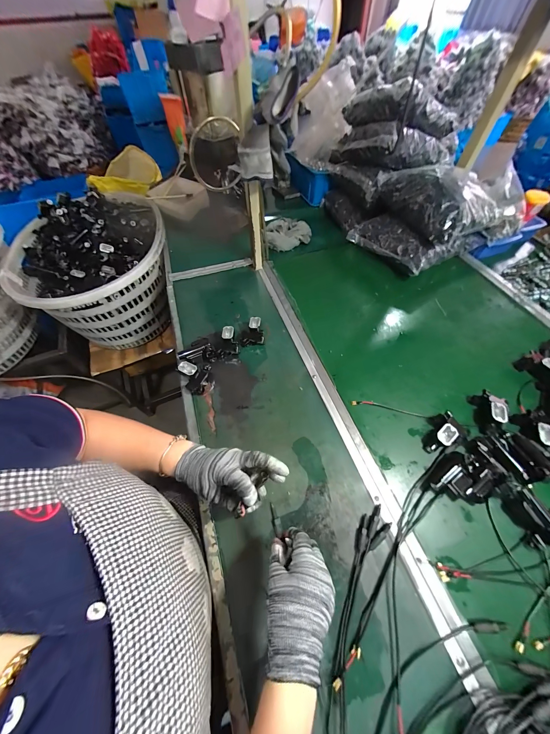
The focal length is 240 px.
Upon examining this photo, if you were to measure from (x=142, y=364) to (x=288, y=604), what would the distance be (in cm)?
126.6

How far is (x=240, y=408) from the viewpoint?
1.680 feet

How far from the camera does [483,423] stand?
489 mm

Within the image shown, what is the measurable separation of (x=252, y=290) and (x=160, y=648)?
692 millimetres

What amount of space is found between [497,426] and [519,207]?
2.334 feet

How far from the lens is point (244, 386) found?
21.30 inches

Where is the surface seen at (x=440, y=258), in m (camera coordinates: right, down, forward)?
(0.521, -0.339, 0.761)

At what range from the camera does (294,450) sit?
469 millimetres

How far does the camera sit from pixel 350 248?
0.841 meters

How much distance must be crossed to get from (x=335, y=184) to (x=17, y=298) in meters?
1.108

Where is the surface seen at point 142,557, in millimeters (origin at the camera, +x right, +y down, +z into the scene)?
(-116, 167, 212)

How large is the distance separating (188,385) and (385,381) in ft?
1.451

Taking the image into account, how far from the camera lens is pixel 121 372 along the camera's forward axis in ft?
4.046

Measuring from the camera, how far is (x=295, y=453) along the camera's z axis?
465 mm

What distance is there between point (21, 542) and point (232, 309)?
0.585m

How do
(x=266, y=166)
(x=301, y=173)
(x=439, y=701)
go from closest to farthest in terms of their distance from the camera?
(x=439, y=701), (x=266, y=166), (x=301, y=173)

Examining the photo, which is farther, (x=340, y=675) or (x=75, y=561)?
(x=340, y=675)

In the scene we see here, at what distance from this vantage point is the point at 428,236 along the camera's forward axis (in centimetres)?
67.9

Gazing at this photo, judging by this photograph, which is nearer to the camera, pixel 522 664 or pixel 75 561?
pixel 75 561

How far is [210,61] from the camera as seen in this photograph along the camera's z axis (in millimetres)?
536

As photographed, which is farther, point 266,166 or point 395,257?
point 395,257

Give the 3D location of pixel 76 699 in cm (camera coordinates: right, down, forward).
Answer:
(-11.5, 19.2, 14.0)

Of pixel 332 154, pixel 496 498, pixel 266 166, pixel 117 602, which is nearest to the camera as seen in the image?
pixel 117 602
